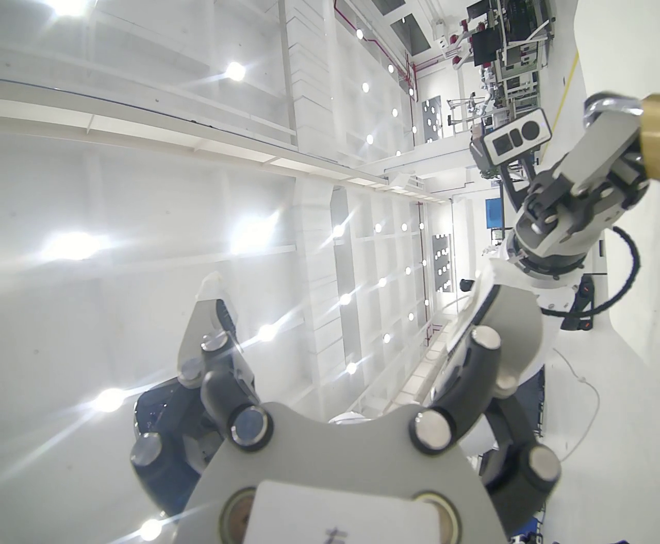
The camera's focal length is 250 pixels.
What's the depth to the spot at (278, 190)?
149 inches
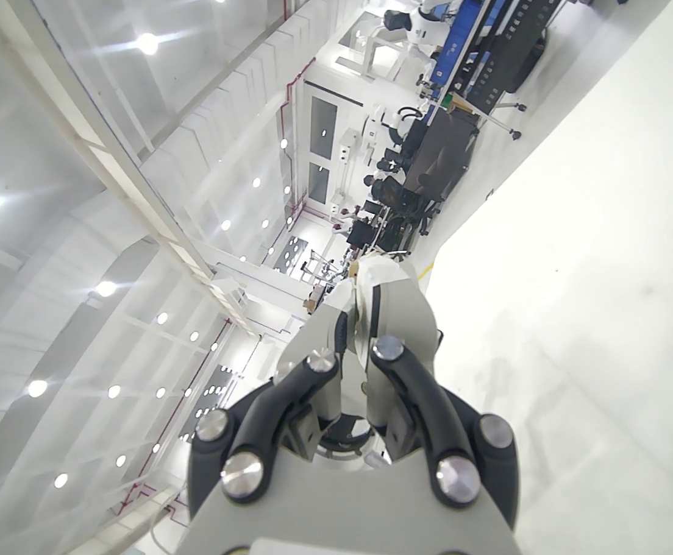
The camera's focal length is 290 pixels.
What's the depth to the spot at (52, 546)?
165 inches
